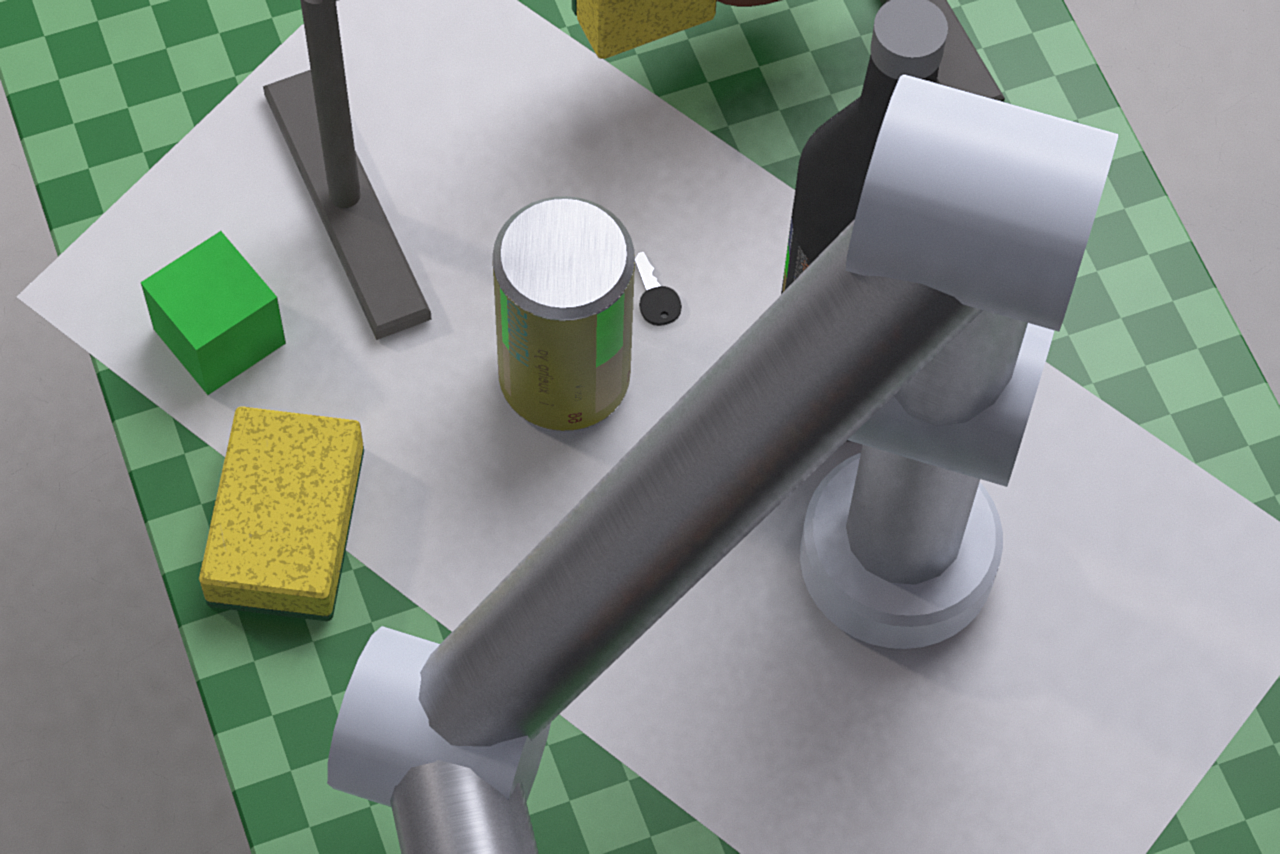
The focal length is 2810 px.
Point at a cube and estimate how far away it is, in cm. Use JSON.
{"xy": [214, 312], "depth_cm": 136.2}
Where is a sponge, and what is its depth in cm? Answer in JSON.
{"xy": [283, 514], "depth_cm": 133.3}
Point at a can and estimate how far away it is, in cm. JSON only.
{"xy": [564, 312], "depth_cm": 128.4}
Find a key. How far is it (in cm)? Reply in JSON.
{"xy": [656, 296], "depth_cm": 142.3}
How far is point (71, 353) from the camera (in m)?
2.134
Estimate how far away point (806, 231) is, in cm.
124.9
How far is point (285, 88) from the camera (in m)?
1.464
